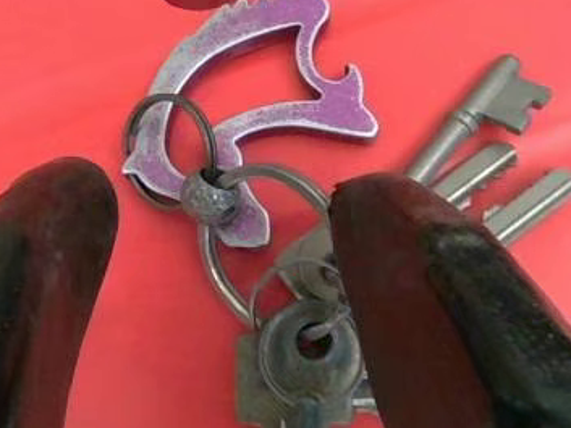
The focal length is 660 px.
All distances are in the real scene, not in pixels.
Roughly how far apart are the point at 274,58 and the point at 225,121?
19 millimetres

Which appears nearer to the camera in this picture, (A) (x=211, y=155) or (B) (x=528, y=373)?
(B) (x=528, y=373)

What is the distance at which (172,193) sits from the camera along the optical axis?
12.5 centimetres

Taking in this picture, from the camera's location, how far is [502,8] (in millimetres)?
139

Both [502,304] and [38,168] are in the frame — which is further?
[38,168]

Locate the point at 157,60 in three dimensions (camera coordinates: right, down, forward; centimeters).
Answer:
(-2.9, -3.4, 14.0)

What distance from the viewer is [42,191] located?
8.5cm

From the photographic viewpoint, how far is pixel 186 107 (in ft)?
0.424

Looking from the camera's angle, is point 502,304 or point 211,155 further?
point 211,155

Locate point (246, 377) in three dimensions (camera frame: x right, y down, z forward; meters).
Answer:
(-0.007, 0.029, 0.118)

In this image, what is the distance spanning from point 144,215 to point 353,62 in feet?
0.177

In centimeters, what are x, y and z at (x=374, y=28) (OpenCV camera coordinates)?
(1.8, -3.9, 13.8)

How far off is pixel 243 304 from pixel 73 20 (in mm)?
78

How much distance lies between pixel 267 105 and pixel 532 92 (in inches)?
1.96

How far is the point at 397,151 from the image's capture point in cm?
13.3

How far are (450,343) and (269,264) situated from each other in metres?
0.062

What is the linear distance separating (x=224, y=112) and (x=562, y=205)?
67mm

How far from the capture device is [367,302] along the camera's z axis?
0.313 ft

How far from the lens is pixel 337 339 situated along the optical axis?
0.376 ft

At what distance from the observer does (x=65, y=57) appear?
141 millimetres

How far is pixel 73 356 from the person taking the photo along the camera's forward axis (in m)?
0.082

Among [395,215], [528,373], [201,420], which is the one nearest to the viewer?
[528,373]

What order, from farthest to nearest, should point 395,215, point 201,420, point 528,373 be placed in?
1. point 201,420
2. point 395,215
3. point 528,373
